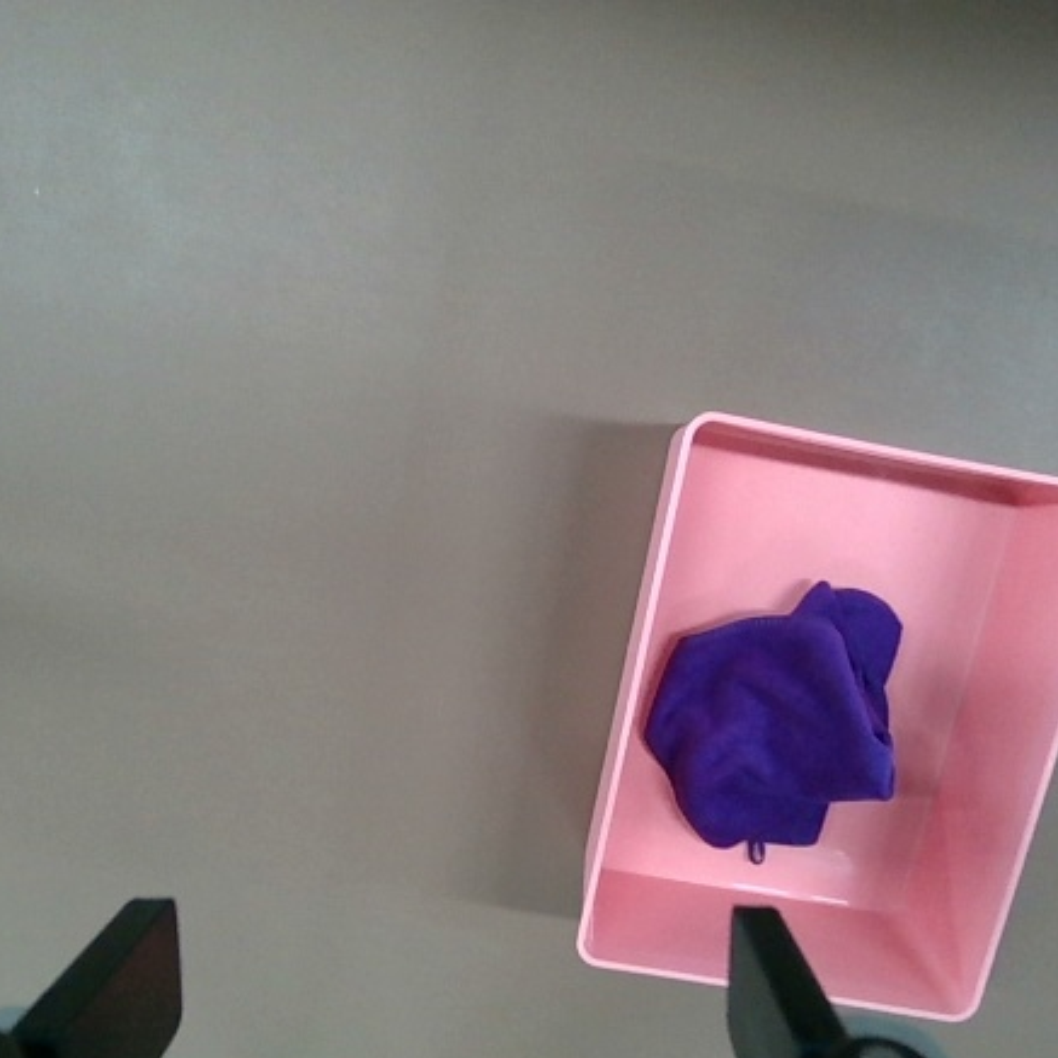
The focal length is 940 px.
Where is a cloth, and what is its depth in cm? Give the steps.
Pixel: (775, 715)
Opposite edges: (666, 773), (884, 686)
Apparent span = sqrt((884 - 666)^2 + (773 - 686)^2) = 235 px
True span ≈ 14.7 cm
Depth = focal length * true span / apparent span = 940 * 14.7 / 235 = 58.8 cm
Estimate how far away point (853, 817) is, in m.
0.626
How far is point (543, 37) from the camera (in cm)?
53.2
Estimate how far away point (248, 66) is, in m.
0.536
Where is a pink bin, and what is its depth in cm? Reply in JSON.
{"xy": [630, 705], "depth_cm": 51.4}
